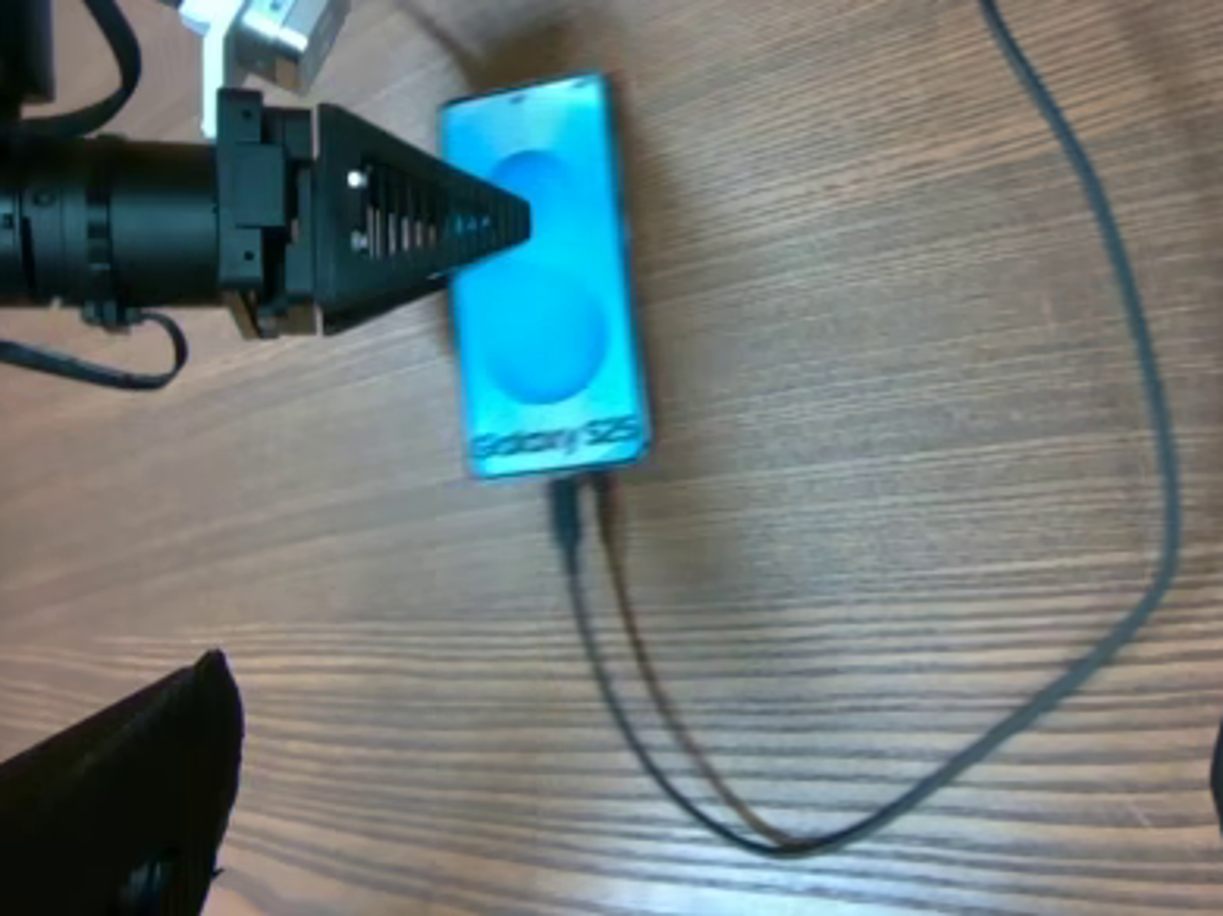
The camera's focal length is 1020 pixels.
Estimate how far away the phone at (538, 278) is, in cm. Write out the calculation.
True size ≈ 14.3 cm
Edge pixels: (516, 89), (562, 472)
Apparent size = sqrt((562 - 516)^2 + (472 - 89)^2) = 386 px
Distance from the camera = focal length * true size / apparent size = 1020 * 14.3 / 386 = 37.8 cm
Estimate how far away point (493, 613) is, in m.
0.41
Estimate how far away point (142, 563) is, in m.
0.53
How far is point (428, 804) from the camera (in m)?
0.42
